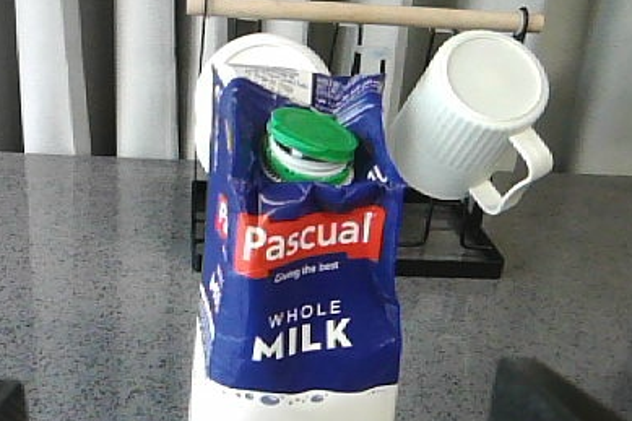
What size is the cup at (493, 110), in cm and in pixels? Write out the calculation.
True size ≈ 11.5 cm
Edge pixels: (438, 197), (531, 52)
Apparent size = √((531 − 438)² + (197 − 52)²) = 172 px
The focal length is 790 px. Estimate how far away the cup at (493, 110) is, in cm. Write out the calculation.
Distance = focal length × true size ÷ apparent size = 790 × 11.5 ÷ 172 = 52.8 cm
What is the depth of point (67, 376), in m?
0.443
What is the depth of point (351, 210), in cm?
25.8
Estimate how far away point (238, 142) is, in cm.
25.9
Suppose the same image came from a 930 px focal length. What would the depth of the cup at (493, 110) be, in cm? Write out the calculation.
Distance = focal length × true size ÷ apparent size = 930 × 11.5 ÷ 172 = 62.2 cm
